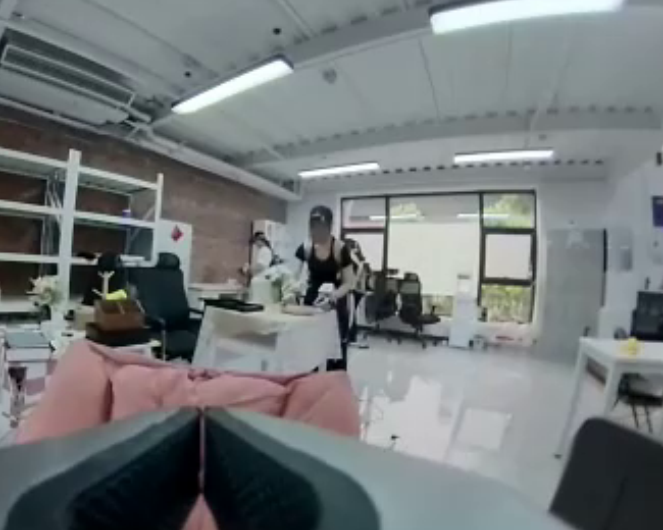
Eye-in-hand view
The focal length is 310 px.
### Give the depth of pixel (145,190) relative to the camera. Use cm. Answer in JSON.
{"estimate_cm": 279.3}

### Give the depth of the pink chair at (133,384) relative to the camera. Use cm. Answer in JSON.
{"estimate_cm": 52.7}

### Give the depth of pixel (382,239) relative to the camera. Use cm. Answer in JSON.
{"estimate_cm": 522.9}

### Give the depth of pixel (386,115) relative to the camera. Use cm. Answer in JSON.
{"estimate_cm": 358.0}

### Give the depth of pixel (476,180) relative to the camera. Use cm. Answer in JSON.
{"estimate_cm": 471.9}

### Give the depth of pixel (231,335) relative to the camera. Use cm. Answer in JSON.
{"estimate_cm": 178.1}

